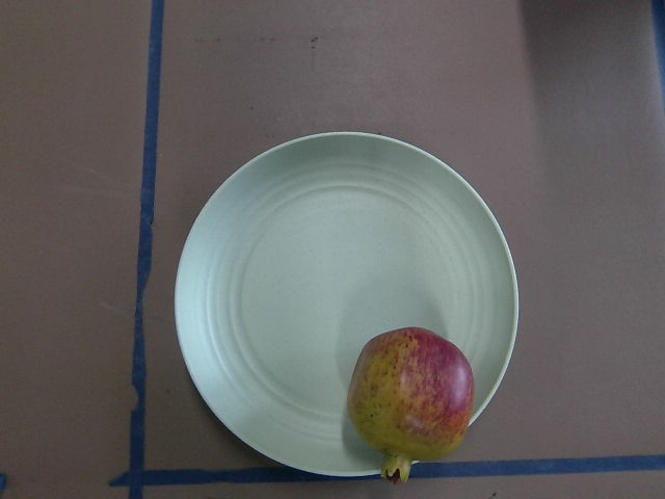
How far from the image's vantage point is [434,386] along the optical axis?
0.873ft

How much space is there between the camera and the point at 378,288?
0.347m

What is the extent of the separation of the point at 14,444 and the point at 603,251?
44.6cm

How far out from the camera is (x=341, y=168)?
352 millimetres

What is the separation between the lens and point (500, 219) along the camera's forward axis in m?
0.361

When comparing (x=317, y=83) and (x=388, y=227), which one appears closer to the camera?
(x=388, y=227)

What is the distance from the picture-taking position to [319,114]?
37.4 centimetres

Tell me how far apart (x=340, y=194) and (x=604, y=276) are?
0.204 m

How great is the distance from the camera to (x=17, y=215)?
359 mm

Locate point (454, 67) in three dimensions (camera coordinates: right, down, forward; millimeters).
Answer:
(96, -143, 381)

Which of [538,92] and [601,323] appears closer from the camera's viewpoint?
[601,323]

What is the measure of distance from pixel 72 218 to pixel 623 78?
1.447 feet

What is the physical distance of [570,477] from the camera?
334 millimetres

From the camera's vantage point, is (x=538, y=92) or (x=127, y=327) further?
(x=538, y=92)

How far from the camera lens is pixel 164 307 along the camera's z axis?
350mm

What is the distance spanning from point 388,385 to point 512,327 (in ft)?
0.352

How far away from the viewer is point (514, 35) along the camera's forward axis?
1.265 feet

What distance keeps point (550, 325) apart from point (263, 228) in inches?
8.67

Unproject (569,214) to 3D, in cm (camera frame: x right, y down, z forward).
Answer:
(17.8, -2.5, 36.2)

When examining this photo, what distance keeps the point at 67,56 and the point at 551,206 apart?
1.297 feet

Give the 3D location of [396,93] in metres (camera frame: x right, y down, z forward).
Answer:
(0.049, -0.121, 0.377)
